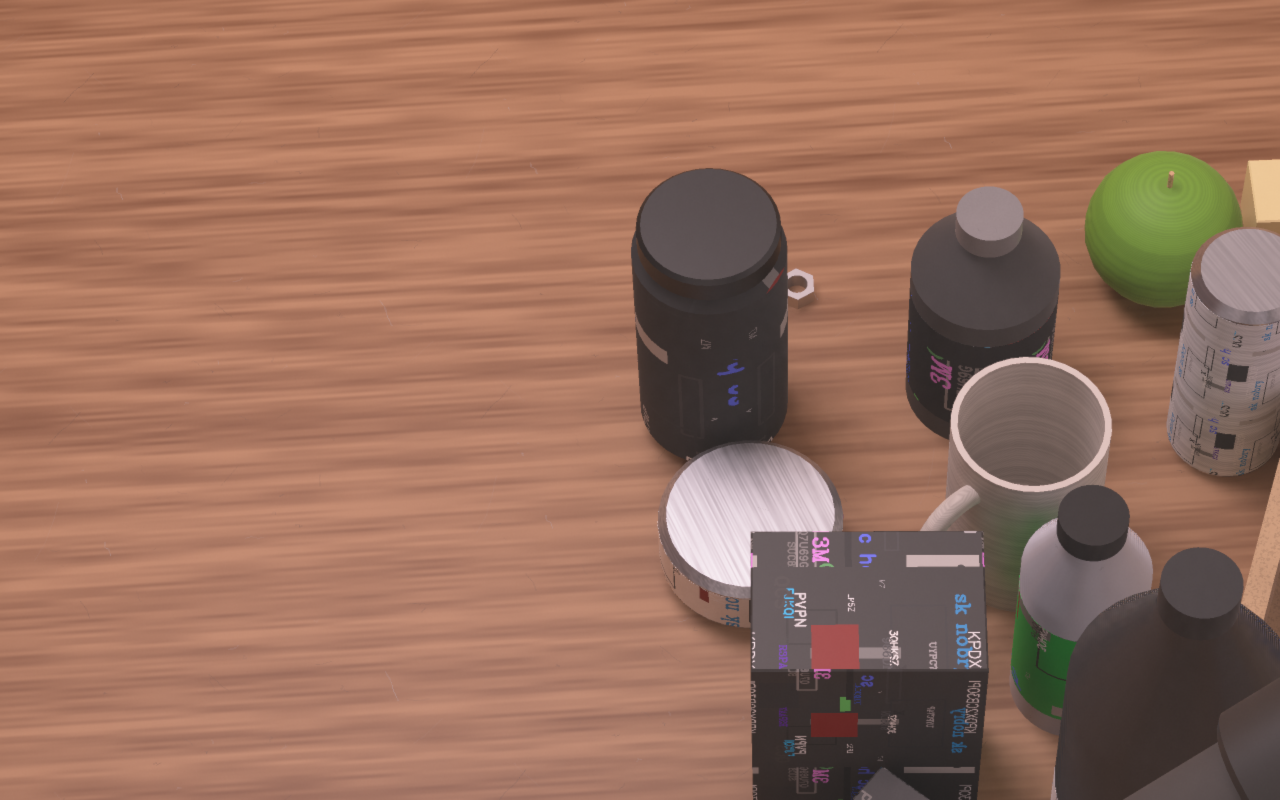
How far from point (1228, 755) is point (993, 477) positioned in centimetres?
39.6

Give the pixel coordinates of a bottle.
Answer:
(1070, 593)

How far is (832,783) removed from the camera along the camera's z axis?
1.569m

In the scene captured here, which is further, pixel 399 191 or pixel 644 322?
pixel 399 191

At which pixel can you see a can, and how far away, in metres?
(1229, 356), 1.632 metres

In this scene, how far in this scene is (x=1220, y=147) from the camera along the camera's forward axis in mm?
1824

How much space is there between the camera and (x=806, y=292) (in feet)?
5.819

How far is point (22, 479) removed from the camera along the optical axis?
1.740 metres

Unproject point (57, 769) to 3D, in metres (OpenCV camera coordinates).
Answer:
(-0.263, 0.167, 1.654)

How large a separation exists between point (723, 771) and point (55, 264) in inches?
17.08

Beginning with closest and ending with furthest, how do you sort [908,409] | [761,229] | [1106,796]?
[1106,796] < [761,229] < [908,409]

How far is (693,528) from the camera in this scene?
1.672 m

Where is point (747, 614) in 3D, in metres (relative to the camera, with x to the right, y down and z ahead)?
(0.049, 0.098, 1.667)

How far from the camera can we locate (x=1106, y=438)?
5.276ft

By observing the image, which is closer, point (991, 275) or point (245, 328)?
point (991, 275)

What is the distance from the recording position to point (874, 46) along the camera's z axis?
6.123ft

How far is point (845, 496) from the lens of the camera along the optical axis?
1.719 meters

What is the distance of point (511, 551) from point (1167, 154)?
365 millimetres

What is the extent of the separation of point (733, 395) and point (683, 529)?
6.6 centimetres
